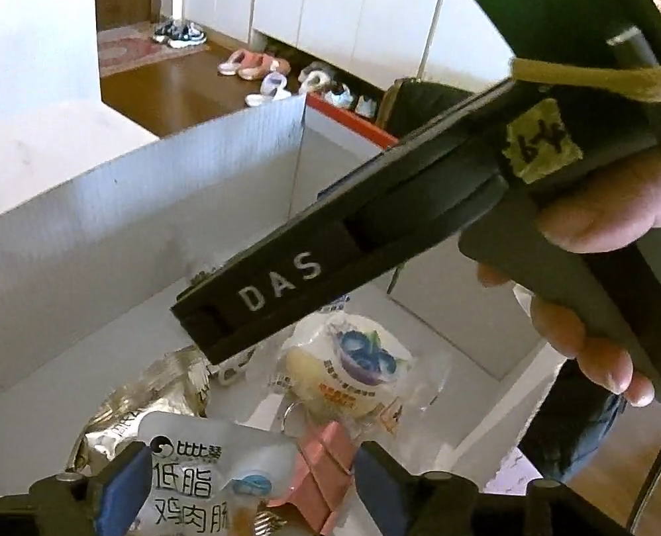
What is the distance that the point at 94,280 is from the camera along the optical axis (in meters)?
0.252

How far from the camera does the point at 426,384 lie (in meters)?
0.259

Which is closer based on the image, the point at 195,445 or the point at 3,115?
the point at 195,445

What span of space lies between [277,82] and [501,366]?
211.9cm

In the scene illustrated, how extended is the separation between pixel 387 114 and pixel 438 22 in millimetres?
1335

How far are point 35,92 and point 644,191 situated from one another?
1271 mm

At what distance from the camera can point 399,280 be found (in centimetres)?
32.8

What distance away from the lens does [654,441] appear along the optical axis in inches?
46.98

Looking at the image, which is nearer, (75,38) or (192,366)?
(192,366)

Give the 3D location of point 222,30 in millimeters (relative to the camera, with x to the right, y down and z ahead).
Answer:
(-546, -1346, 2506)

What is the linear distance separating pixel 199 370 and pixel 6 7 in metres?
1.071

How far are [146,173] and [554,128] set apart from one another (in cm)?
21.2

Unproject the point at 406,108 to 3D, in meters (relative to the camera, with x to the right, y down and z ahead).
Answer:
(0.099, -0.200, 0.596)

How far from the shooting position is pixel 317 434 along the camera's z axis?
234mm

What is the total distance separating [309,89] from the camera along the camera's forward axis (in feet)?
7.187

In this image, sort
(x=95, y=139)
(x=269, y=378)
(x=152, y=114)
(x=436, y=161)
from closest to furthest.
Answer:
1. (x=436, y=161)
2. (x=269, y=378)
3. (x=95, y=139)
4. (x=152, y=114)

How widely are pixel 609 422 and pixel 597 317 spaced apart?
47.8cm

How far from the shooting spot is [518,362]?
0.958ft

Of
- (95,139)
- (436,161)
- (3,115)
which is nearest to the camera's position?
(436,161)

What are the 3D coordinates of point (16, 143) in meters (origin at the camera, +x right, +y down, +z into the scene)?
(-0.292, -0.130, 0.398)

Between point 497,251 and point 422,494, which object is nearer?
point 422,494

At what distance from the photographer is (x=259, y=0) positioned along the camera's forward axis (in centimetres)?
220.9

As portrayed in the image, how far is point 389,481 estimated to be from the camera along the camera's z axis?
10.3 cm
